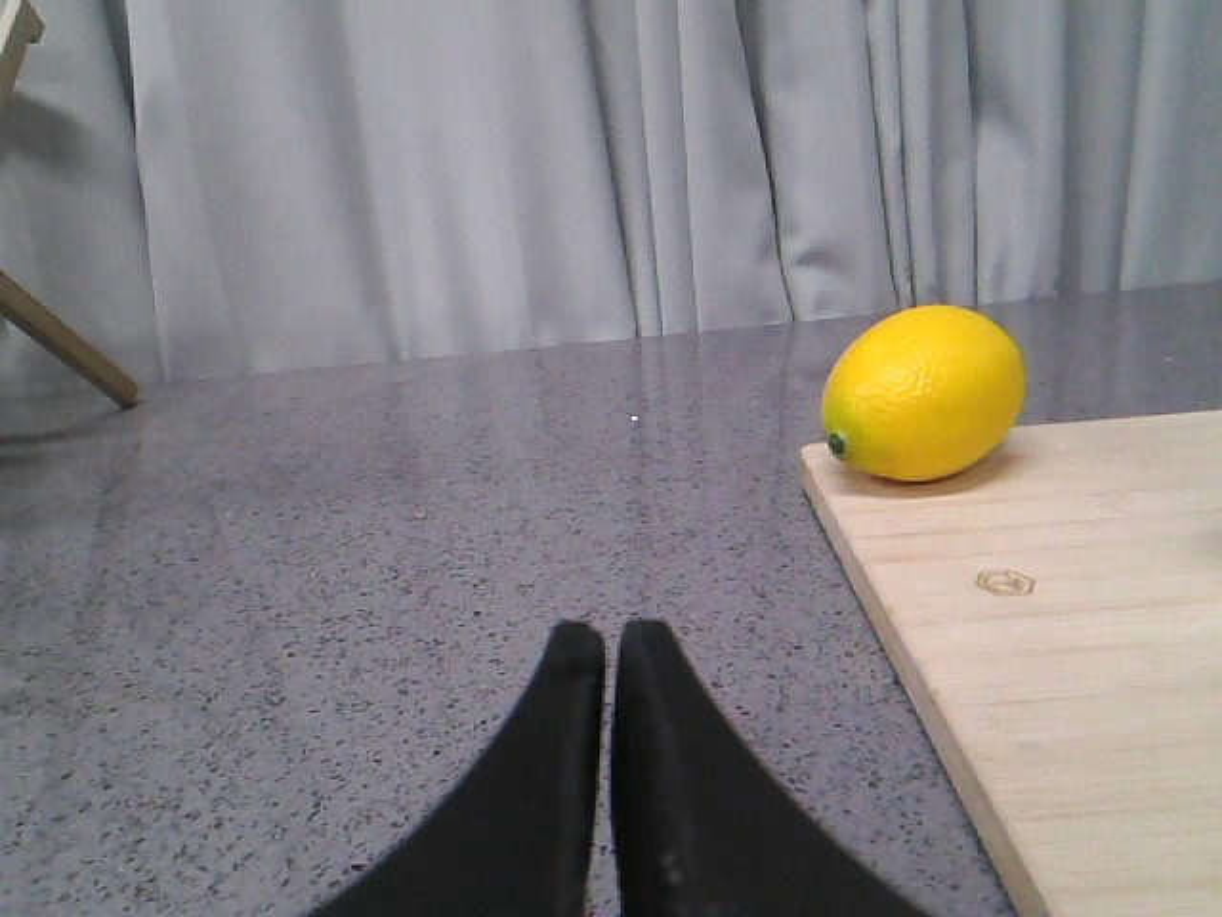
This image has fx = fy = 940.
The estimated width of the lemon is 76 millimetres.
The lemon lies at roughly 350 millimetres from the camera.
